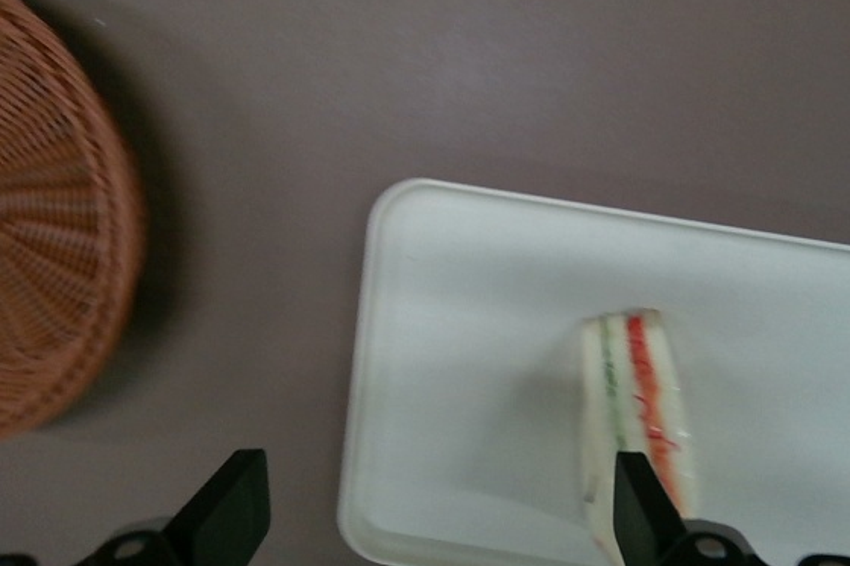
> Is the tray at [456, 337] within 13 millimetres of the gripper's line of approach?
No.
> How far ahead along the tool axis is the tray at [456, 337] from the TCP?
21.6 centimetres.
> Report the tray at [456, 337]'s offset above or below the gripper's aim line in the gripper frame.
2.7 centimetres down.
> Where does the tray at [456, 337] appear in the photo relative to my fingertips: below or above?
Above.
